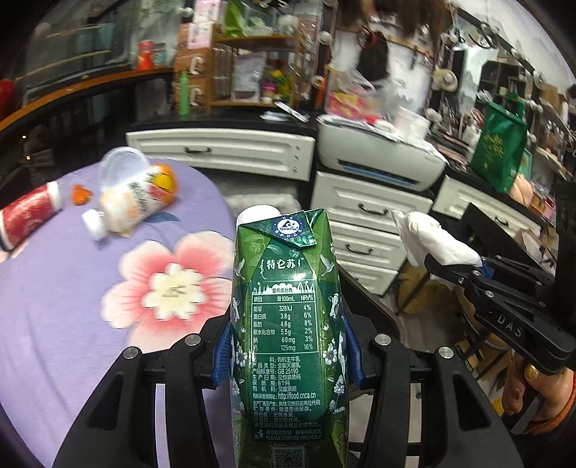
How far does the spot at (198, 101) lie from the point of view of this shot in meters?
Approx. 0.807 m.

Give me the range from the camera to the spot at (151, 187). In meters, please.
Approx. 0.237 m.

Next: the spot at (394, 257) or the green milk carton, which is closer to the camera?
The green milk carton.

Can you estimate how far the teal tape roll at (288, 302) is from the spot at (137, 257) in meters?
Not in view.

